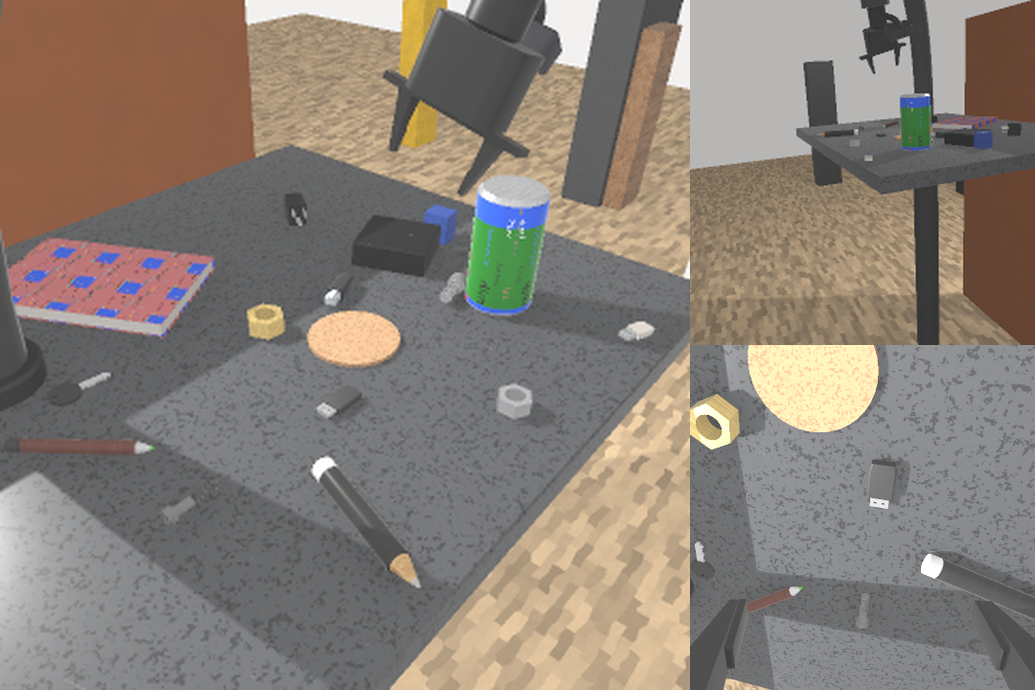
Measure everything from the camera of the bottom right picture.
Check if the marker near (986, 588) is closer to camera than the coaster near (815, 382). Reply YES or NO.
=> NO.
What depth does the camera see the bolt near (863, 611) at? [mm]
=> It's 388 millimeters away.
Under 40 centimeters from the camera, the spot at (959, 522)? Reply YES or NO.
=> YES.
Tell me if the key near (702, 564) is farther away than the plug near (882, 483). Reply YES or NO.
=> YES.
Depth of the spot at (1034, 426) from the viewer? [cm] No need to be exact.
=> About 26 centimeters from the camera.
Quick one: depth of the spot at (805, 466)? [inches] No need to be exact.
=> That's 12 inches.
